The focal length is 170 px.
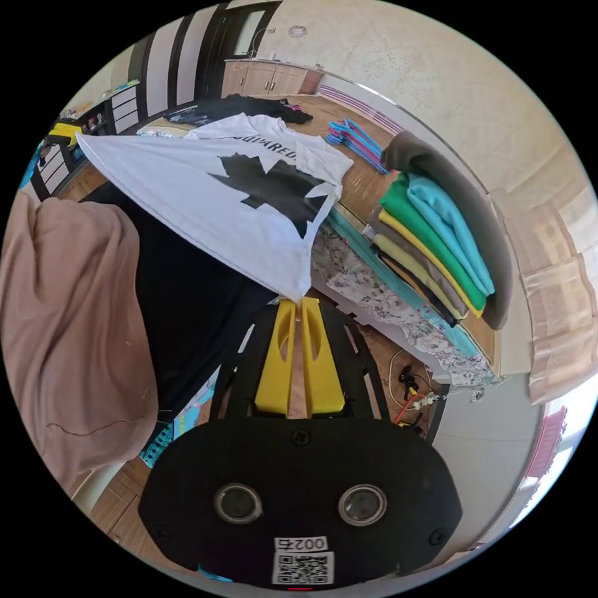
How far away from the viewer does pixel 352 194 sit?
1.474 feet

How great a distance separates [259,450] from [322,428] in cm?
2.1

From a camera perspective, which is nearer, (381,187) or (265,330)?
(265,330)

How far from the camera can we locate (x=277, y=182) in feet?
1.126

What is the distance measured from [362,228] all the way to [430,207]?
210 mm

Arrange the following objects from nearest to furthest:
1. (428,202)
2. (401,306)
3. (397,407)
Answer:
(428,202) < (401,306) < (397,407)

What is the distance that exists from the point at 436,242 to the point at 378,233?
131mm

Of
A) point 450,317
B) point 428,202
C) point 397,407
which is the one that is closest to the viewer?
point 428,202

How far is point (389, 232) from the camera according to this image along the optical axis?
32.0 centimetres

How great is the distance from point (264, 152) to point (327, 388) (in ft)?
1.823

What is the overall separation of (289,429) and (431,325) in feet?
2.302

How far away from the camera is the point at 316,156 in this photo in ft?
1.426

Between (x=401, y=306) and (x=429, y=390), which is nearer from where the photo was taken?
(x=401, y=306)

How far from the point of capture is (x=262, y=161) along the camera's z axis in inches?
14.04

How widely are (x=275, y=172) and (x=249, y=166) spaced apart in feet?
0.211

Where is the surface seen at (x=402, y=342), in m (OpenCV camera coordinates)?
(0.562, 0.217, 0.857)

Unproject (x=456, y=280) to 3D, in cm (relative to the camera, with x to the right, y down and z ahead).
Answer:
(33.1, -4.7, 28.2)

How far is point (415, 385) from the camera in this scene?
896mm

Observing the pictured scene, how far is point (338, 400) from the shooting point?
6.1cm

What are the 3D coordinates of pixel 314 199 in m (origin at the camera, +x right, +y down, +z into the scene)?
(0.032, -0.237, 0.362)

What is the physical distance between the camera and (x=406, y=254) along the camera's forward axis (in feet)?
1.096

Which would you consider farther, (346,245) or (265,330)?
(346,245)

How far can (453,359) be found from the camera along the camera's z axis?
2.062 ft
